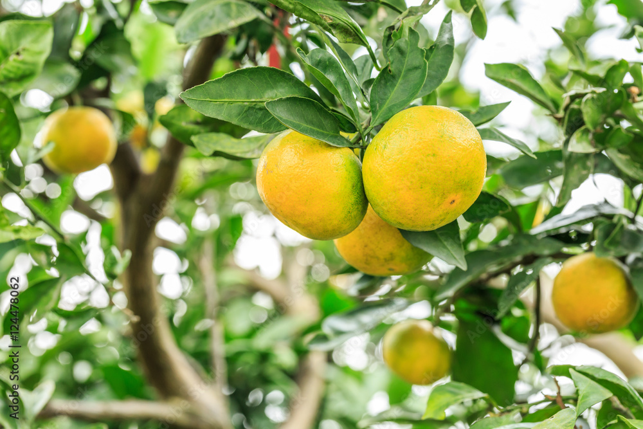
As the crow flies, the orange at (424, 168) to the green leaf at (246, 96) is 108 mm.
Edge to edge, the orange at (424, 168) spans 72 mm.
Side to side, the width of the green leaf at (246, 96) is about 35 mm.
